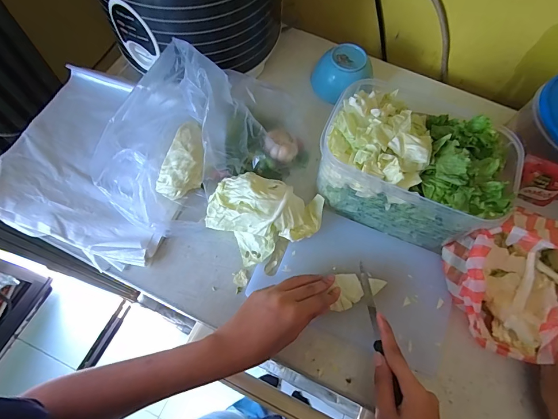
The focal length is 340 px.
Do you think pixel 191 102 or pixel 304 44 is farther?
pixel 304 44

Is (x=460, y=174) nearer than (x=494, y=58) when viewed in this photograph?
Yes

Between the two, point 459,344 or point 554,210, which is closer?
point 459,344

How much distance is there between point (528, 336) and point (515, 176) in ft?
0.573

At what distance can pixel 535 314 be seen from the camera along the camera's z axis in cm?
37.8

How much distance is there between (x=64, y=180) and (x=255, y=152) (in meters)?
0.266

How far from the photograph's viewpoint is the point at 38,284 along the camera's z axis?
4.143 ft

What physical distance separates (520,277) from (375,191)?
0.655 ft

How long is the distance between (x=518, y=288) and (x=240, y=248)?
0.334m

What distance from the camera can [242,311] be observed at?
1.185ft

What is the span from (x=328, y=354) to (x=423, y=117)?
0.306 m

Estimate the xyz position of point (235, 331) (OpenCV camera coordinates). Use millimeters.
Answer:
(-45, 127, 350)

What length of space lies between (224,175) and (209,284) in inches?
5.61

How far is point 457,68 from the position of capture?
604 mm

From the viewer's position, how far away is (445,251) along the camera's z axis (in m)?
0.431

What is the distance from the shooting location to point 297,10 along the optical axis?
24.89 inches

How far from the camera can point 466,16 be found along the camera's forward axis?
543 millimetres

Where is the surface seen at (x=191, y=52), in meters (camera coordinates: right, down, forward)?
(-0.104, -0.186, 0.399)

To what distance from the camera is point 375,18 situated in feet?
1.991

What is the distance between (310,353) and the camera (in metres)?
0.401

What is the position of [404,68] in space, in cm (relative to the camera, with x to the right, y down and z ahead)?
(23.8, -26.7, 64.1)

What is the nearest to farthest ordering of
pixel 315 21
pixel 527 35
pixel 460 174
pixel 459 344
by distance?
pixel 460 174 < pixel 459 344 < pixel 527 35 < pixel 315 21

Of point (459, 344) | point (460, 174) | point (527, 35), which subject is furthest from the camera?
point (527, 35)
